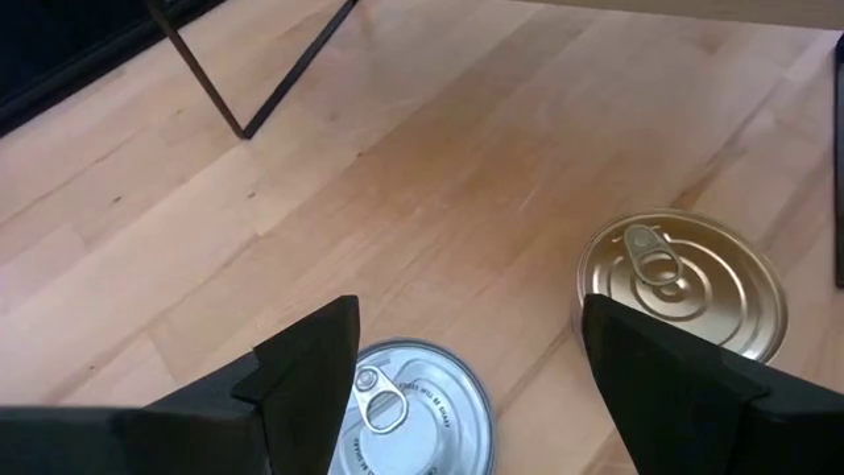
Should the hand be moved left or right to match up with the silver tin @ (405,425)?
left
how far is the silver tin @ (405,425) in front of gripper along the direction its pointing
about 0.074 meters
